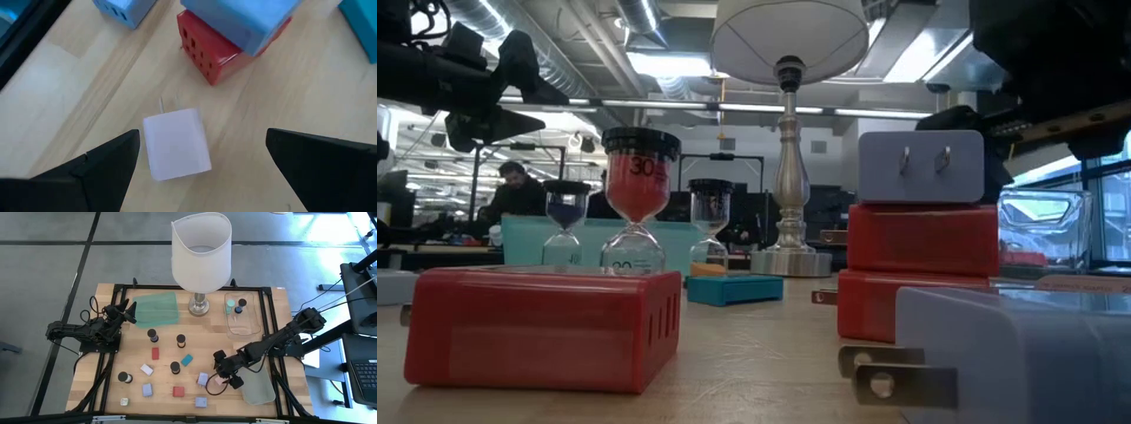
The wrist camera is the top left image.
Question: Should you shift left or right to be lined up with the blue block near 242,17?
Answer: Right.

